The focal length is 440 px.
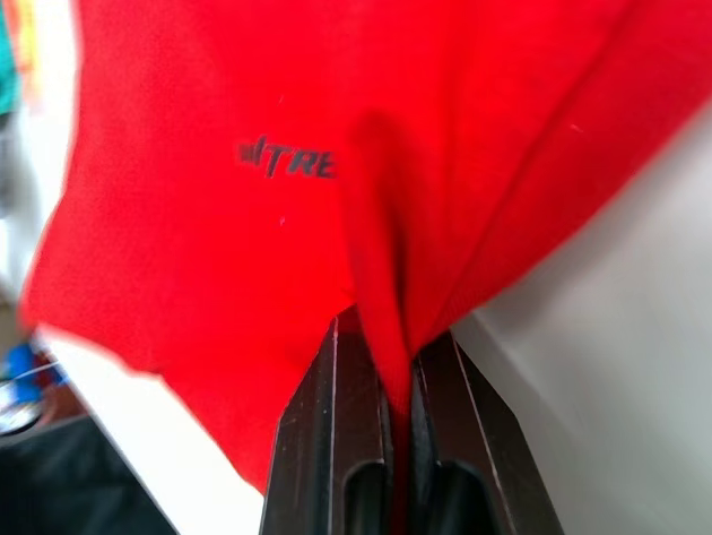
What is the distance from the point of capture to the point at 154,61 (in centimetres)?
13.6

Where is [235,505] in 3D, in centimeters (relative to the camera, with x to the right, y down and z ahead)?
(-4.0, 8.0, 14.8)

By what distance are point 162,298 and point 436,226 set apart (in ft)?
0.361

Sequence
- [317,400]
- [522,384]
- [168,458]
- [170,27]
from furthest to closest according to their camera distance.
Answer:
[168,458] → [170,27] → [522,384] → [317,400]

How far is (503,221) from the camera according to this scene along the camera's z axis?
2.73 inches

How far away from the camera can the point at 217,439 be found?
0.422 ft

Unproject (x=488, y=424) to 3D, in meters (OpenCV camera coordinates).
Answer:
(0.018, 0.022, 0.061)

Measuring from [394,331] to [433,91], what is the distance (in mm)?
39

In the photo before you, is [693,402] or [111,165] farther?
[111,165]

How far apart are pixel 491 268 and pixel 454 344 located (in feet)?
0.047

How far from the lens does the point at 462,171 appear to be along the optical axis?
0.228ft

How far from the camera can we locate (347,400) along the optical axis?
61 millimetres

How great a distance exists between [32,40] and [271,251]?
0.923ft

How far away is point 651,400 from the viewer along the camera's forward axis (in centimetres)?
7.5

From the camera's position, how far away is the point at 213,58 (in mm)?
117

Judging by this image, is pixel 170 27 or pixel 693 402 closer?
pixel 693 402

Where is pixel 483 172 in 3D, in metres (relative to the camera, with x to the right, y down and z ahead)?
(0.020, -0.015, 0.068)

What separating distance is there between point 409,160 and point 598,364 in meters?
0.049

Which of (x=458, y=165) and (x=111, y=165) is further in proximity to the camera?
(x=111, y=165)

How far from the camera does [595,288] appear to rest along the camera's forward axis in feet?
0.246

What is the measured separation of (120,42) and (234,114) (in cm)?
6.8

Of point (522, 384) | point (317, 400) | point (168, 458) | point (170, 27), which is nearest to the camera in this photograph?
point (317, 400)

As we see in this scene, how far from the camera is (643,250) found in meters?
0.070
